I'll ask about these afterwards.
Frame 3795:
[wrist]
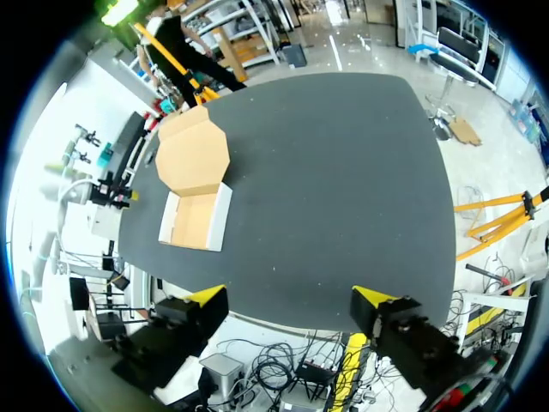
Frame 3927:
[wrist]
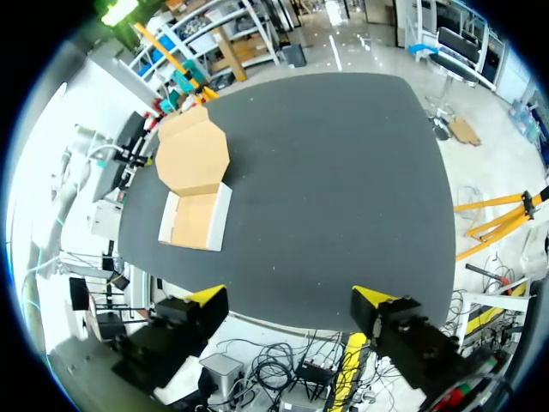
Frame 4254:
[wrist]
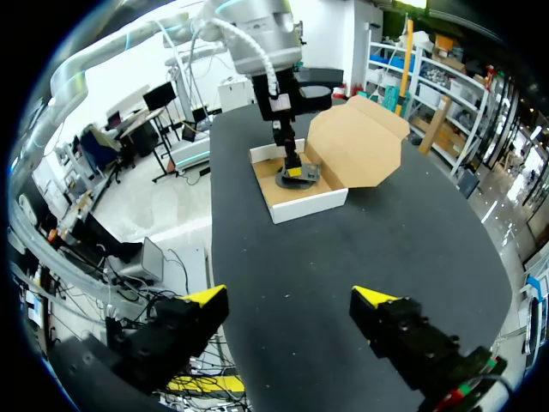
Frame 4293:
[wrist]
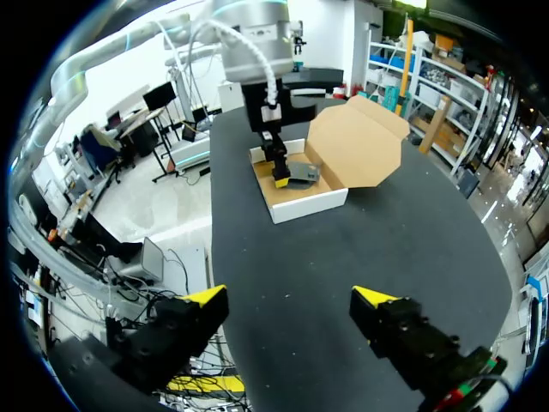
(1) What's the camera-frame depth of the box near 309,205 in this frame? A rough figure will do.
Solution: 12 in
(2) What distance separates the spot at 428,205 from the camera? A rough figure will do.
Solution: 13 in
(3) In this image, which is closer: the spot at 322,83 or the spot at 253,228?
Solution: the spot at 253,228
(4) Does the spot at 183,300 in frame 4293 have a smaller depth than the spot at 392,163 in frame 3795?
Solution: yes
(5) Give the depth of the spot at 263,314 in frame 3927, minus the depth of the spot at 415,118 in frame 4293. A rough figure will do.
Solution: -66 in
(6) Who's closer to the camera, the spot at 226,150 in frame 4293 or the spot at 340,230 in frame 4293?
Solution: the spot at 340,230 in frame 4293
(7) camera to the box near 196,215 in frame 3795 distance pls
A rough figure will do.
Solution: 16 in
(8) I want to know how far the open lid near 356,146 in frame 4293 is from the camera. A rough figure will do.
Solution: 12 in
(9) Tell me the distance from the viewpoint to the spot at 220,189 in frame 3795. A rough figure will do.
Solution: 14 in
